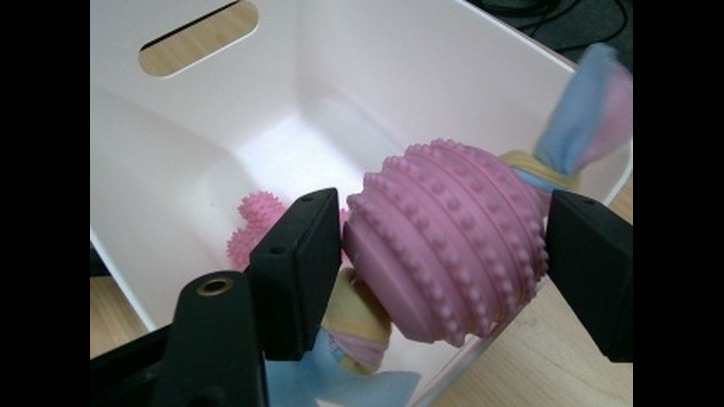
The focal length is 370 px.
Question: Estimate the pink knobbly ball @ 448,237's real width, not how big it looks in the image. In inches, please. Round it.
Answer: Roughly 2 inches

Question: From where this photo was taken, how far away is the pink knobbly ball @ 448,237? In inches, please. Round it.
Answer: Roughly 3 inches

